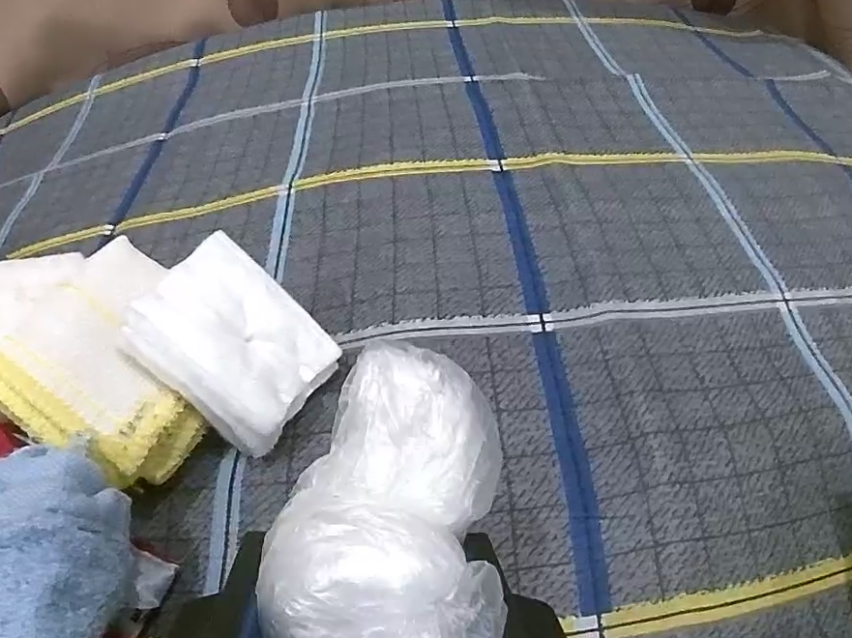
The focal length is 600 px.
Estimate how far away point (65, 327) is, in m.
0.172
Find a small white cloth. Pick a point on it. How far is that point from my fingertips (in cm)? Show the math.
Where the fingertips would meet: at (371, 562), depth ≈ 12.9 cm
Small white cloth: at (215, 332), depth ≈ 17.6 cm
Forward = object depth - fingertip depth = 17.6 - 12.9 = 4.7 cm
Right of the fingertips ≈ -4.7 cm
Down from the fingertips ≈ -5.7 cm
Distance = √(forward² + right² + down²) = √(4.7² + (-4.7)² + (-5.7)²) = 8.8 cm
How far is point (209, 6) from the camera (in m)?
0.424
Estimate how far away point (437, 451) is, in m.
0.107
